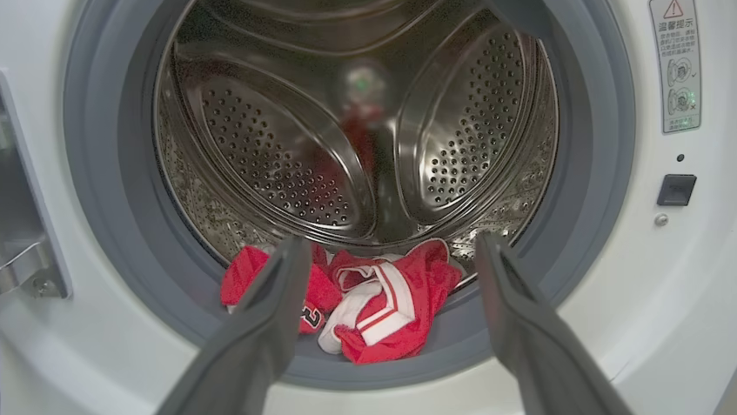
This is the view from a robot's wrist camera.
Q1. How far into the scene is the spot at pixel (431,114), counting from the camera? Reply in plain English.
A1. Roughly 58.2cm from the viewpoint.

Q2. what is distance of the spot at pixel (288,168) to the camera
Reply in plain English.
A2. Roughly 63.8cm.

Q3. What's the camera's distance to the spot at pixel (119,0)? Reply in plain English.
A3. 20.9cm from the camera.

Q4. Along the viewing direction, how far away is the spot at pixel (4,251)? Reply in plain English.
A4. Maybe 25.2cm.

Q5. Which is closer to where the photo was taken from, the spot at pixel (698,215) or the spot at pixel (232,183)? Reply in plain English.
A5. Closer: the spot at pixel (698,215)

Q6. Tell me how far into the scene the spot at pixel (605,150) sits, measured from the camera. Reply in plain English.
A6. 24.4cm from the camera.

